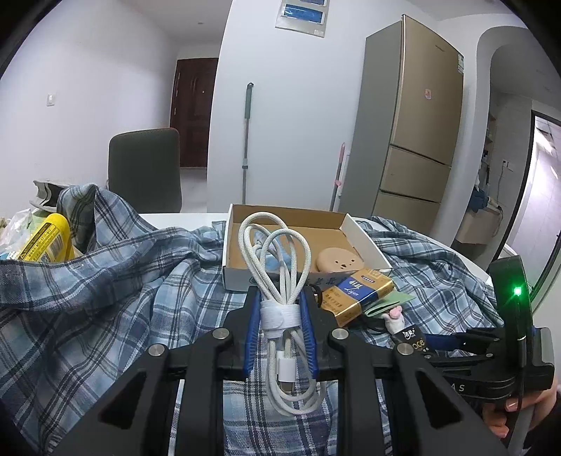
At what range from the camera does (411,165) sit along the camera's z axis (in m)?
0.95

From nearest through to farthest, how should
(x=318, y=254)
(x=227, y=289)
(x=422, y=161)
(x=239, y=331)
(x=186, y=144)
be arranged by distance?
1. (x=239, y=331)
2. (x=227, y=289)
3. (x=318, y=254)
4. (x=422, y=161)
5. (x=186, y=144)

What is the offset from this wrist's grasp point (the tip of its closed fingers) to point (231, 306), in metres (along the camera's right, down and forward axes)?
(-0.058, 0.049, 0.116)

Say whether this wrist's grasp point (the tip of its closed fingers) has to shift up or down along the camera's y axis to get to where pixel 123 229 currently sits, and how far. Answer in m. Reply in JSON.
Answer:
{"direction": "up", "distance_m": 0.045}

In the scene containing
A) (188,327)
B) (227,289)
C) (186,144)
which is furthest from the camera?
(186,144)

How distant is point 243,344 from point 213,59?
14.016 ft

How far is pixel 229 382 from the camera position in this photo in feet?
0.52

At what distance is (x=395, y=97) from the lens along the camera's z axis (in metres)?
0.80

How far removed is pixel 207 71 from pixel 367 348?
423.8cm

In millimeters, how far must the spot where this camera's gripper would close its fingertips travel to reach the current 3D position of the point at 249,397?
110

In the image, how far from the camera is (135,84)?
1683 mm

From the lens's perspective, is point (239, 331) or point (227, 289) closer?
point (239, 331)

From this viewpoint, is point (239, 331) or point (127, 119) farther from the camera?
point (127, 119)

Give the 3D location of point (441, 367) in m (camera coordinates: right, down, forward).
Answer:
(0.137, 0.111, 0.118)

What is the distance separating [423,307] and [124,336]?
1.306 ft

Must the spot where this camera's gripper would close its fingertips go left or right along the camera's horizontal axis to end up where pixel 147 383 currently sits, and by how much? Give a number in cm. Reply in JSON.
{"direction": "left", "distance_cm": 4.1}

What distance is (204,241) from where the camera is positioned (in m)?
0.33

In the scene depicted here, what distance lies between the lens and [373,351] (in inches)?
2.64

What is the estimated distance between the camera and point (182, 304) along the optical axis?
207mm

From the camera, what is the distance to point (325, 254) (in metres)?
0.34

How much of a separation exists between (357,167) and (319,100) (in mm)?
512

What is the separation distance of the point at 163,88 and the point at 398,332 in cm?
398.2

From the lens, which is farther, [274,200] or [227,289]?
[274,200]

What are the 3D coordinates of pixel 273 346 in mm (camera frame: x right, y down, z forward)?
(-4, 58, 104)

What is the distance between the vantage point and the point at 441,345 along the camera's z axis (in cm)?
17.0

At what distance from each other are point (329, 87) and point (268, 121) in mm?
476

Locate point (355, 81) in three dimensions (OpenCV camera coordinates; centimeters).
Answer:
(50.7, -105.6, 111.9)
